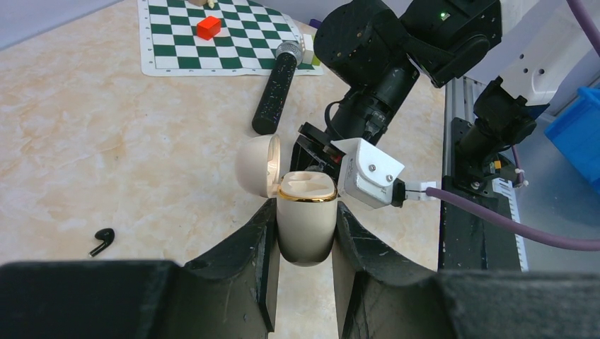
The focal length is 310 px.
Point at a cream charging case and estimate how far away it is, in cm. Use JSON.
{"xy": [306, 226], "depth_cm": 10.4}
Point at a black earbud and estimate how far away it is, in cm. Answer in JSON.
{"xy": [107, 235], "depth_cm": 31.9}
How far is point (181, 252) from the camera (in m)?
0.33
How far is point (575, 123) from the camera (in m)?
0.63
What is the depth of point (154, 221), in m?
0.35
